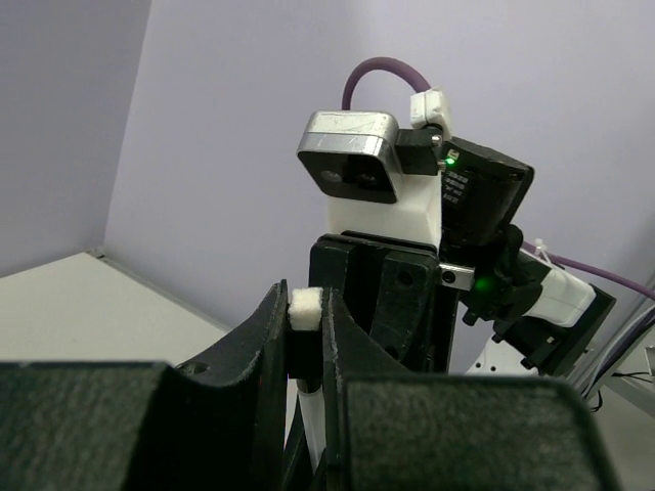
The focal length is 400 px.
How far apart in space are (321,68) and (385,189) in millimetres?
599

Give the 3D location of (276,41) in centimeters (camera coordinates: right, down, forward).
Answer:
(-8.8, -36.8, 70.9)

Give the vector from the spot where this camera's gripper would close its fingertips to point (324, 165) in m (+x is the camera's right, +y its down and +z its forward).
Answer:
(0.005, -0.054, 0.026)

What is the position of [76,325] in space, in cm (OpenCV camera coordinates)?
(-43.0, 13.4, 68.3)

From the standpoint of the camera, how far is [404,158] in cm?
17.1

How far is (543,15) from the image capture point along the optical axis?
59.1 cm

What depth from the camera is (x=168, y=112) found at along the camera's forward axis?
80.7 centimetres

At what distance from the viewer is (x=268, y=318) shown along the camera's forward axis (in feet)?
0.357

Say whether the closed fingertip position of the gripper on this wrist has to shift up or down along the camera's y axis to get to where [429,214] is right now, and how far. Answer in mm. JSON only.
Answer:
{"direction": "up", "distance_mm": 33}

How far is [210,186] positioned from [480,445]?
33.27 inches

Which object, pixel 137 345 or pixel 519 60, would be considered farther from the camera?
pixel 137 345

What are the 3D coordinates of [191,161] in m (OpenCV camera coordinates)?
(-0.276, -0.179, 0.822)

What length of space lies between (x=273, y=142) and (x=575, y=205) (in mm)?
536

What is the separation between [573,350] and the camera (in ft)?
1.507

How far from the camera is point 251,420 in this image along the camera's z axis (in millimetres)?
64

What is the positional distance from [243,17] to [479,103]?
0.443 m

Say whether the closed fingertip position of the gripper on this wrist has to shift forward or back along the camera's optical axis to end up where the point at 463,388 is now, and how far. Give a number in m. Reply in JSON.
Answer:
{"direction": "back", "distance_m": 0.115}

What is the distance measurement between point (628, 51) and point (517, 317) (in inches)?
20.71

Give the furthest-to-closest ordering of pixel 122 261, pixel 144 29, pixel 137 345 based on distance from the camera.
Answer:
pixel 122 261
pixel 144 29
pixel 137 345

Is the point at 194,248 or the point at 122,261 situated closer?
the point at 194,248

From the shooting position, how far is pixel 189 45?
757 millimetres

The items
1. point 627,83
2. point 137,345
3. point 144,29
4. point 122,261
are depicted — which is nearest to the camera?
point 627,83

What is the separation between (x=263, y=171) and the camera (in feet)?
2.569

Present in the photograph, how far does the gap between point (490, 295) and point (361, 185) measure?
0.158 meters

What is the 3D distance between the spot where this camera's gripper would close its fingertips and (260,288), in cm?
72.3

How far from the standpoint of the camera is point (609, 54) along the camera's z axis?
0.582 metres

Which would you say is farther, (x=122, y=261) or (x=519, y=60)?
(x=122, y=261)
